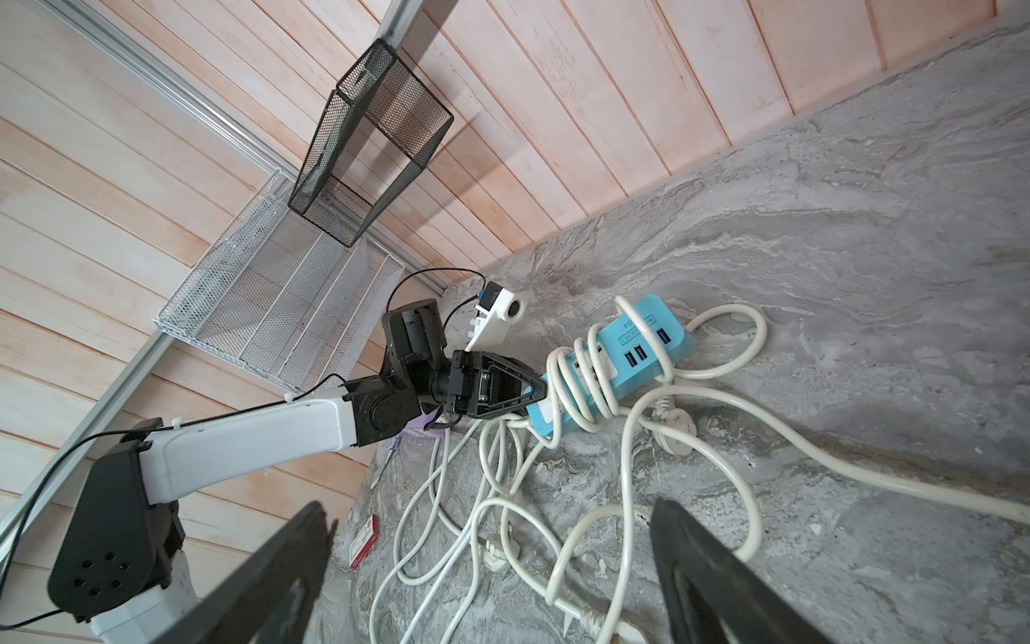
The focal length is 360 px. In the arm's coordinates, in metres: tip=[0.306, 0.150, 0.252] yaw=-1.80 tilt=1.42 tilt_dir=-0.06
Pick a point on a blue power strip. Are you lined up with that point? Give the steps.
Blue power strip: at (627, 354)
Where the gripper would land if it went straight down: below the image
Gap right in the image ≈ -0.012 m
Gap up in the image ≈ 0.184 m
Image right, in the arm's axes = (cos(yaw), sin(yaw)) = (cos(-1.80), sin(-1.80)) = (-0.227, -0.974)
Image up, in the arm's axes = (-sin(yaw), cos(yaw)) = (0.974, -0.227)
Move = gap right * image right + gap up * image up = -0.012 * (-0.227, -0.974) + 0.184 * (0.974, -0.227) = (0.182, -0.030) m
New position = tip + move = (0.306, 0.150) + (0.182, -0.030) = (0.488, 0.120) m
Length of the move = sqrt(0.182^2 + (-0.030)^2) = 0.184 m
Lined up (within 0.02 m)? 0.184 >= 0.02, so no
